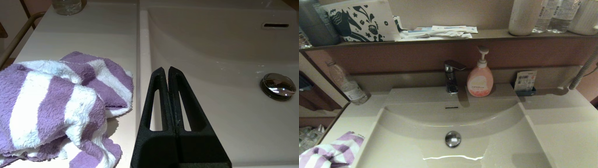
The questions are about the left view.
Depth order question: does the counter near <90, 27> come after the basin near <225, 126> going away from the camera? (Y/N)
Y
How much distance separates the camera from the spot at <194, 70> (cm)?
Estimated at 40.0 cm.
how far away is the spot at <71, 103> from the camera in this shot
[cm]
The depth is 18.5 cm.
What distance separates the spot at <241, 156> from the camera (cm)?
About 28.0 cm from the camera.
